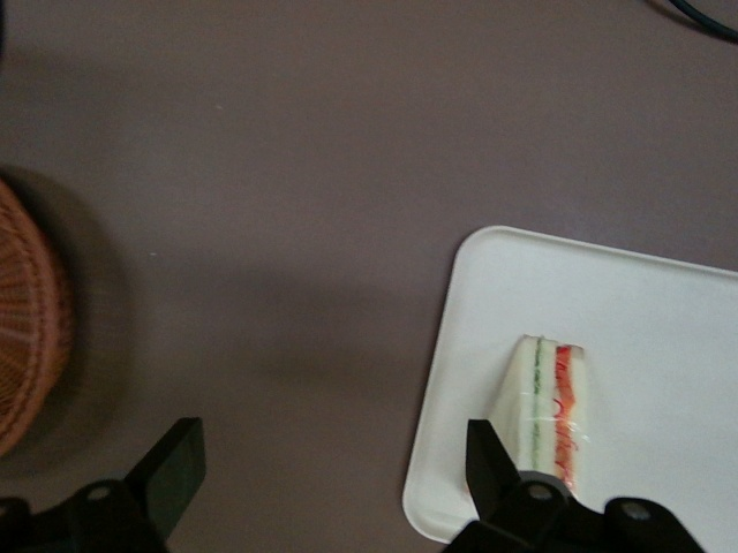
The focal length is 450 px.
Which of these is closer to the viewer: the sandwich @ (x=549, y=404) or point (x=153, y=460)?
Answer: Point (x=153, y=460)
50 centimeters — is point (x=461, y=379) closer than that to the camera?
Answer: Yep
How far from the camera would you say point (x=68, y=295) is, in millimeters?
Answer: ~385 millimeters
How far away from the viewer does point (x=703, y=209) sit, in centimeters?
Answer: ~34.6 centimeters
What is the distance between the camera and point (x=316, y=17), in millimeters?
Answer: ~372 millimeters
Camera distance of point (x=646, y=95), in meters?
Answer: ~0.347 meters
